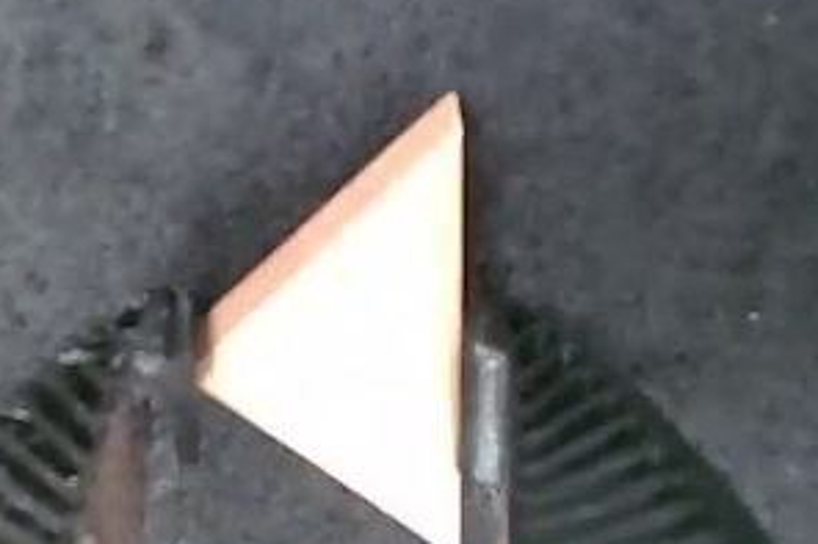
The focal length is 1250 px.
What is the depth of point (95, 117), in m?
0.11
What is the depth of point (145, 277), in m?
0.11
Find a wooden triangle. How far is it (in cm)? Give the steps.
Position in the image: (368, 343)
Opposite edges: (205, 325), (462, 325)
Size in pixels = 462 − 205 = 257 px
Actual size ≈ 2.3 cm
Distance = focal length × actual size / size in pixels = 1250 × 2.3 / 257 = 11.2 cm
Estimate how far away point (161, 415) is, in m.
0.11
